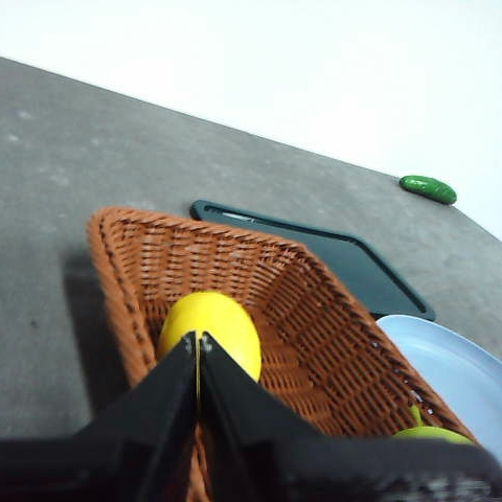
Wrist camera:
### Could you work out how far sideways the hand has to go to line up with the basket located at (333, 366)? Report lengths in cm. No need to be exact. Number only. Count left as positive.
-9

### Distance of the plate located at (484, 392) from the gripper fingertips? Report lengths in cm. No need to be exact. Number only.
43

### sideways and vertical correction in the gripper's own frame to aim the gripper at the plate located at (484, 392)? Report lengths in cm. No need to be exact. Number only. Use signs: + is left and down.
(-27, 21)

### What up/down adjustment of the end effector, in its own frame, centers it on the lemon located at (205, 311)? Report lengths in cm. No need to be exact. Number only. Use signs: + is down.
5

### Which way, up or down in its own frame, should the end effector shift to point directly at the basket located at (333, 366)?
down

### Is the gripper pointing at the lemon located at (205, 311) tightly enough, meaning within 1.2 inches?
No

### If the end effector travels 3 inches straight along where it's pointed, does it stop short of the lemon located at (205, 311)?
Yes

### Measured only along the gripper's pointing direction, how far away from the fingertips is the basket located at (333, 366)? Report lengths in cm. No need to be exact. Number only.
17

